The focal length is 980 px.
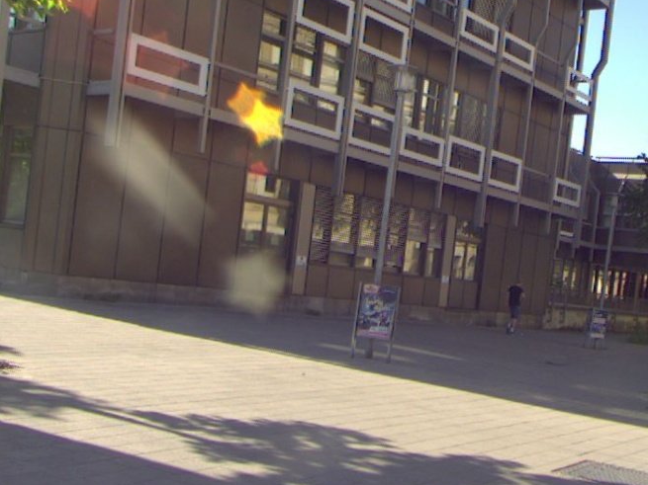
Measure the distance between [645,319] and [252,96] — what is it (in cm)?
2892

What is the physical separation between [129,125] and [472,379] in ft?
34.5

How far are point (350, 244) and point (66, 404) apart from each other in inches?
778

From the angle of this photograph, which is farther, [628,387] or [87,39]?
[87,39]

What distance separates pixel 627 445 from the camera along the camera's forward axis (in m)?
10.5

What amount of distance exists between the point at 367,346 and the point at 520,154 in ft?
52.5

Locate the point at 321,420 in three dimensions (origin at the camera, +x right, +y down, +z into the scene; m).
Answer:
(-0.02, 1.78, 10.02)

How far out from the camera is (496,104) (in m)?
32.2

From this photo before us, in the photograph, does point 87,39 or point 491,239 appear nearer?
point 87,39

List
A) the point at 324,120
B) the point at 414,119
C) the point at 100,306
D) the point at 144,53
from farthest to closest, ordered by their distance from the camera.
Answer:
the point at 414,119, the point at 324,120, the point at 144,53, the point at 100,306

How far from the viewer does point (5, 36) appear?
67.1ft

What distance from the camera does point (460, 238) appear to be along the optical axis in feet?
110

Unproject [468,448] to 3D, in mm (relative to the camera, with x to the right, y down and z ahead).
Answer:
(1389, 1901, 9191)

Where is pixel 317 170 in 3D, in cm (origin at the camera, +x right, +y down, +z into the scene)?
(-15, -193, 2733)

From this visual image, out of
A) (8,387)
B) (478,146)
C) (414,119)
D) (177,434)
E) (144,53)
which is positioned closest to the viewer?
(177,434)

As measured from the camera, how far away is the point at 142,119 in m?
22.5

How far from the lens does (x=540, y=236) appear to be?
3773cm

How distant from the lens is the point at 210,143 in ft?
79.0

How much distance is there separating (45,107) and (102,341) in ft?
25.8

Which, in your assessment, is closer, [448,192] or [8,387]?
[8,387]

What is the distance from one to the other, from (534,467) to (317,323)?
16580 millimetres

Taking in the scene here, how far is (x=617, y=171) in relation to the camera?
58201 millimetres

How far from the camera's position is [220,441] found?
27.1 feet
